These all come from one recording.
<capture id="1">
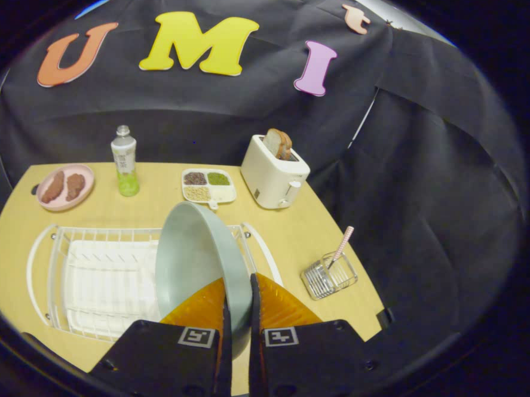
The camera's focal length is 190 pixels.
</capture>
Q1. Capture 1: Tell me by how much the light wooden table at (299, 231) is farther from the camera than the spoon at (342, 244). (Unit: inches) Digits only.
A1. 8.0

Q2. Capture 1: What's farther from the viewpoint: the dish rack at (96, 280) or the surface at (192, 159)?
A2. surface at (192, 159)

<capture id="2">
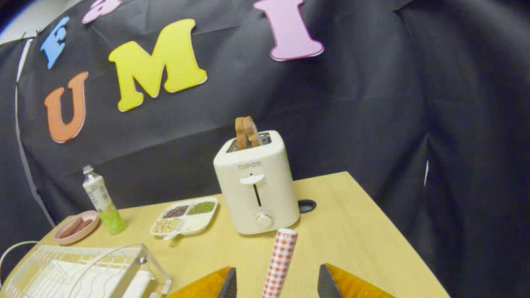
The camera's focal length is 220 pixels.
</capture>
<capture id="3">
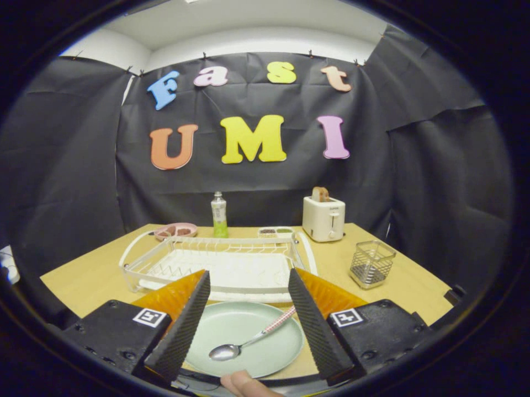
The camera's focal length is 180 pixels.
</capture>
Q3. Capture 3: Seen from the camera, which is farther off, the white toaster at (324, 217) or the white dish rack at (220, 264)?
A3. white toaster

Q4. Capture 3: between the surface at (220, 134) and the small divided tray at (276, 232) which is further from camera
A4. surface at (220, 134)

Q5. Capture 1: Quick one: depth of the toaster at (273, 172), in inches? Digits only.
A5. 20.0

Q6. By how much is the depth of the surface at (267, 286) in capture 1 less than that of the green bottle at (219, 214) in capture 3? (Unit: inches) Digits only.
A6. 23.1

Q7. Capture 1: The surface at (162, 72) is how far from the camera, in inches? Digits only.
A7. 16.6

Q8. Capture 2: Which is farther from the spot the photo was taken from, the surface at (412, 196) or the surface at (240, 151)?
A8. surface at (412, 196)

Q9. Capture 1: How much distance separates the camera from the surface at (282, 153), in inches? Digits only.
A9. 21.7

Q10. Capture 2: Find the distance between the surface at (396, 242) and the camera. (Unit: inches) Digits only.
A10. 10.5

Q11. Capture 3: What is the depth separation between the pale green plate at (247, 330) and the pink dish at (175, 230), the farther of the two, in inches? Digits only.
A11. 21.2

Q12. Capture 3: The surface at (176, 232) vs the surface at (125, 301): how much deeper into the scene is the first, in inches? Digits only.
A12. 20.1

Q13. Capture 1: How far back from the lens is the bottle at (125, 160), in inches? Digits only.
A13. 14.9

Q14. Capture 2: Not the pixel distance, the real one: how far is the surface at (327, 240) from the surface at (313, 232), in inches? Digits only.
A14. 1.5

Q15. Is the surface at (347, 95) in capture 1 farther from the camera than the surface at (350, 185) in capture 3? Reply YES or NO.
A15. NO

